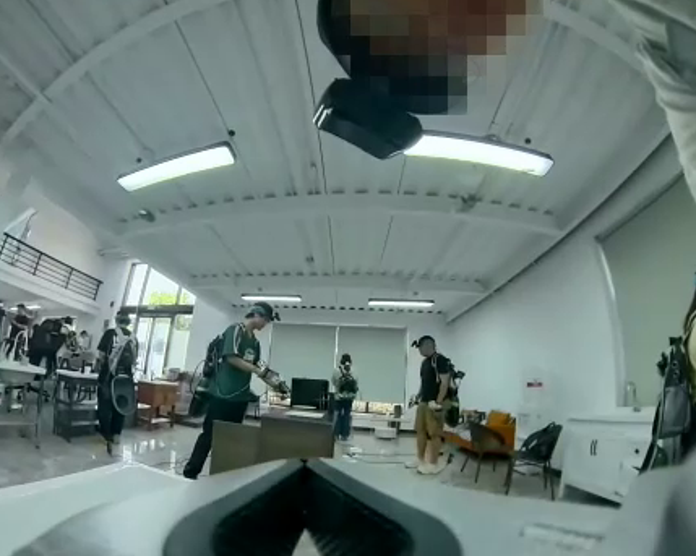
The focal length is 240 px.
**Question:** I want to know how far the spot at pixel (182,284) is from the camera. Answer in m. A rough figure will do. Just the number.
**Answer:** 3.8

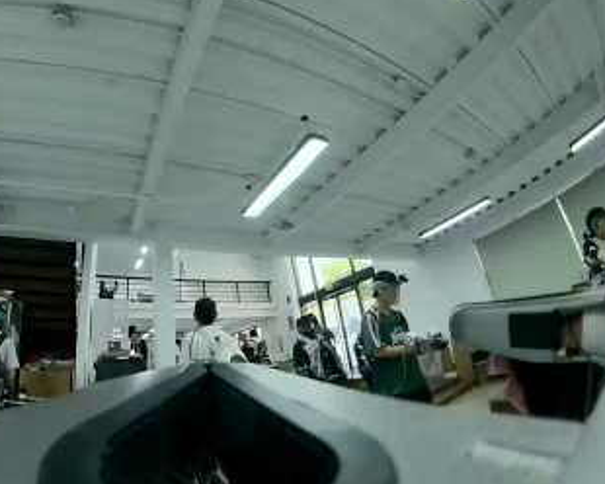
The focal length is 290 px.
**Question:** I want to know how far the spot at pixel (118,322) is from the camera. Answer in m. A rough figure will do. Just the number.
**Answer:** 3.6

